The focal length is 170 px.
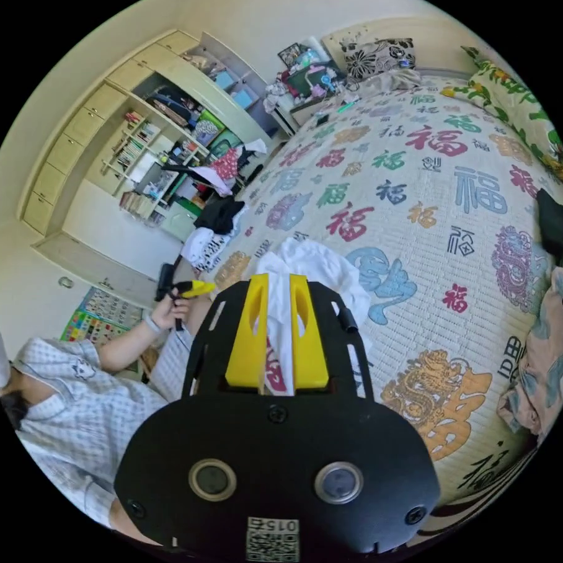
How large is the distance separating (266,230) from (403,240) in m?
0.457

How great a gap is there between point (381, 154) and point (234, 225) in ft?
2.232

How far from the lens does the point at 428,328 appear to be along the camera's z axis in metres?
0.223

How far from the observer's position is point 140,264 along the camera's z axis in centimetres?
236.3

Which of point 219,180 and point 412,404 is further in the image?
point 219,180

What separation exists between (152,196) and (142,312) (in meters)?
1.559

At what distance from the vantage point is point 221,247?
781mm

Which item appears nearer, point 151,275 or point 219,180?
point 219,180

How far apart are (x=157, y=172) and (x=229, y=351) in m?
2.972

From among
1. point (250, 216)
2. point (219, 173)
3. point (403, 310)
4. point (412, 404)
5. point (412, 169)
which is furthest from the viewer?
point (219, 173)

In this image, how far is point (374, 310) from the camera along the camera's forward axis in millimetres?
295

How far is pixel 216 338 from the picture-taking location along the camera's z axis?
0.242 feet

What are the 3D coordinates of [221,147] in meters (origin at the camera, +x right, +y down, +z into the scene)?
(-0.639, -1.427, 1.471)

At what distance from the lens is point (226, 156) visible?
1.142m

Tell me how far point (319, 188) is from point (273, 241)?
0.806 ft

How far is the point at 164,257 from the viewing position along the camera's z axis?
2.612m

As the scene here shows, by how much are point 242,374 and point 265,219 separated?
66.7 cm

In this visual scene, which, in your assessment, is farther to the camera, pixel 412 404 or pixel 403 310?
pixel 403 310

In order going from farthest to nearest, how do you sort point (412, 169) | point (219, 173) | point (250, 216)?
point (219, 173)
point (250, 216)
point (412, 169)

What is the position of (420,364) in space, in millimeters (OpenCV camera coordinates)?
(223, 134, 209)

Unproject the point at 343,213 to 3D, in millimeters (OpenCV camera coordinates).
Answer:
(166, -180, 427)

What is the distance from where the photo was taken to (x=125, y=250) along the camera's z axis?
2.100 m

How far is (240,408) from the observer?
0.149ft
